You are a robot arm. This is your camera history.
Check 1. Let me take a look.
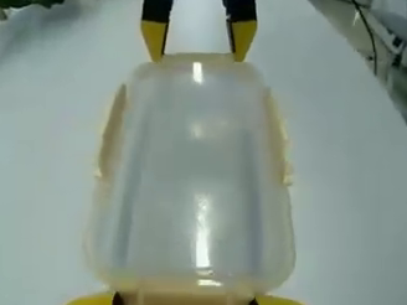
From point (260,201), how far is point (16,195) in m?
About 0.226m, straight-line.
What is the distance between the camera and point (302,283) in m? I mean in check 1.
About 0.173m from the camera.
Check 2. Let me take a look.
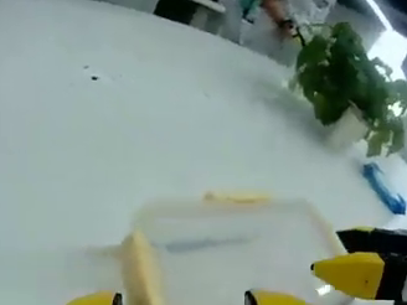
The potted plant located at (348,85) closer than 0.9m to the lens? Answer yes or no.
yes
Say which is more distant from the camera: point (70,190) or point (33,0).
Looks like point (33,0).
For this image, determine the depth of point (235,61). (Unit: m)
Maybe 0.812m.
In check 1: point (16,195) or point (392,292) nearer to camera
Point (392,292), by the look of it.
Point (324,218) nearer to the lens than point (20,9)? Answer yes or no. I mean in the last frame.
yes
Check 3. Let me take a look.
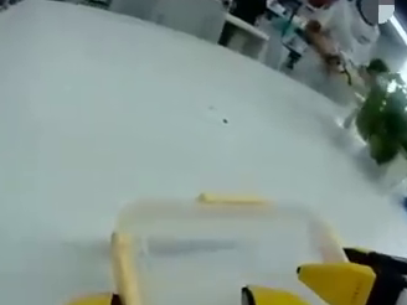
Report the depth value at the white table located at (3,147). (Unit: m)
Around 0.201m.
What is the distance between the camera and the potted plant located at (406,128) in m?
The camera is 0.553m from the potted plant located at (406,128).
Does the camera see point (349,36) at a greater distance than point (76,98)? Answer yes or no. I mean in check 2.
yes
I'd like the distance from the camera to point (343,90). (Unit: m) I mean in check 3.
1.294m or so.
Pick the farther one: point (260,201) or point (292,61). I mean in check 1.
Point (292,61), it's more distant.
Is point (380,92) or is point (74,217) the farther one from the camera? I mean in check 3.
Looks like point (380,92).
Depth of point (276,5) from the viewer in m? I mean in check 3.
Roughly 4.082m.
